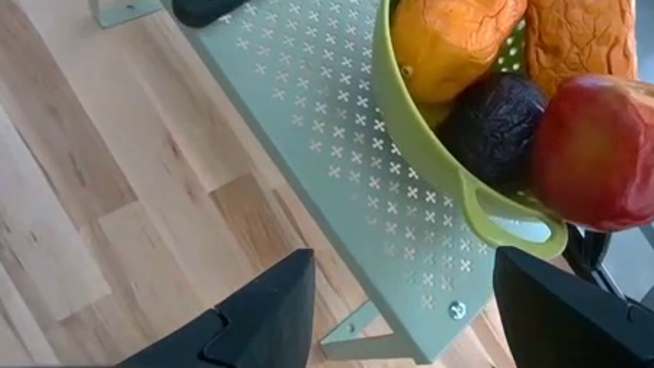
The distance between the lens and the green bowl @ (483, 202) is 0.188 metres.
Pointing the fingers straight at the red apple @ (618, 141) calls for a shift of 0.077 metres to the right and 0.011 metres up.
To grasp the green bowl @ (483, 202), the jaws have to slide right.
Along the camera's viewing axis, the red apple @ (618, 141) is 0.165 metres out.
